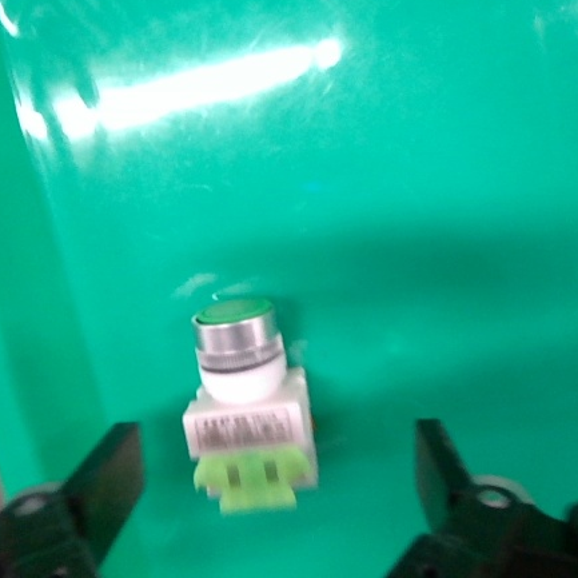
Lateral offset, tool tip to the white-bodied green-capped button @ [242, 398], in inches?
left by 0.5
